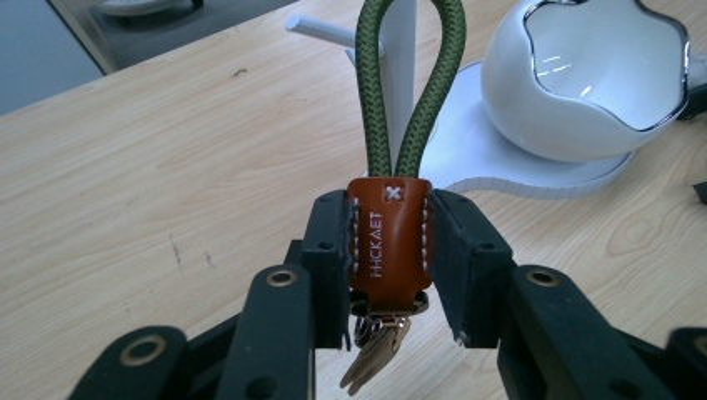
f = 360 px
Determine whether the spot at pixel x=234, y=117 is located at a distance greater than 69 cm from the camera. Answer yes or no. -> no
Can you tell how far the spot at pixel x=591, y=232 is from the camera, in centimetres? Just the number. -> 26.2
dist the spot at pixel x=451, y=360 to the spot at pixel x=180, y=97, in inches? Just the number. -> 14.1
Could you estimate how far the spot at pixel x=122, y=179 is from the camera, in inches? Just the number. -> 12.6
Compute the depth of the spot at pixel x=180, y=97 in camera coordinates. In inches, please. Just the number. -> 15.0
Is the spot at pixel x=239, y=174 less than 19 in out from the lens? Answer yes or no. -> yes
